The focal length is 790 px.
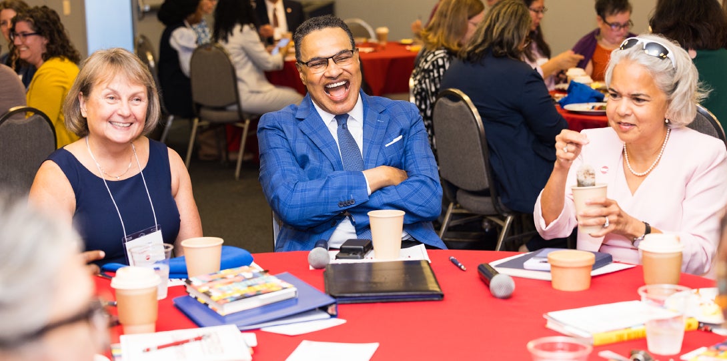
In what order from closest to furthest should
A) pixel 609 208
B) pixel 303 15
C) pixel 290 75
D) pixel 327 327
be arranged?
pixel 327 327
pixel 609 208
pixel 290 75
pixel 303 15

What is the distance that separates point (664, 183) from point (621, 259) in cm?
26

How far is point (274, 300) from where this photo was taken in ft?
5.42

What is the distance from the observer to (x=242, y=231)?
522 cm

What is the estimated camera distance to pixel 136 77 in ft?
8.15

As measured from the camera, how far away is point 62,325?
0.73 meters

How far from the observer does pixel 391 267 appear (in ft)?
6.31

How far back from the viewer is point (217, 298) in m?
1.64

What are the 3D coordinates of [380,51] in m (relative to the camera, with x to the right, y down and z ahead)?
(0.17, -1.27, 7.75)

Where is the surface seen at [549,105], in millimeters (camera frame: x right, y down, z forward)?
(906, -364, 3854)

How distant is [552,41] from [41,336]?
8.08 m

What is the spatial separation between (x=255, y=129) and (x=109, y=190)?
501 centimetres

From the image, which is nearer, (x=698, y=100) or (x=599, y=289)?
(x=599, y=289)

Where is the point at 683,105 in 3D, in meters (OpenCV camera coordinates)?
(0.94, -0.22, 2.31)

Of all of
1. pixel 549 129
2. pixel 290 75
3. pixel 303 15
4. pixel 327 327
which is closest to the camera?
pixel 327 327

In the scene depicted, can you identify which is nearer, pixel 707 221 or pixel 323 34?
pixel 707 221

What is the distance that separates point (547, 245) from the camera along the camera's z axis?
144 inches

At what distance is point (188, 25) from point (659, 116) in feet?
18.2

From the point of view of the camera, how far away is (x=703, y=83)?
3.90 m

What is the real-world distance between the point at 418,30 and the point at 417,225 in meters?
5.71

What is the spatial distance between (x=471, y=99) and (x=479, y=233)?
0.98 m

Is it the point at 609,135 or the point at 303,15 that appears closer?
the point at 609,135

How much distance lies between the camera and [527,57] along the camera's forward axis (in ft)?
15.3
